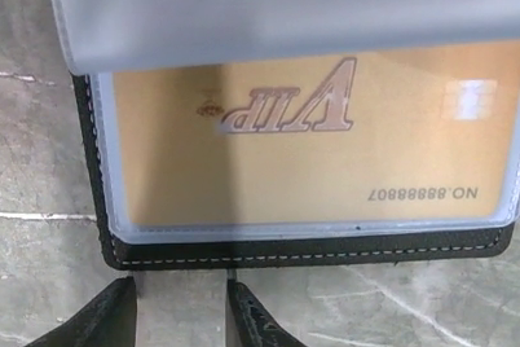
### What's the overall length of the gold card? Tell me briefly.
0.087 m.

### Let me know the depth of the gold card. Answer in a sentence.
Its depth is about 0.121 m.

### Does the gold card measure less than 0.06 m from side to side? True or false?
true

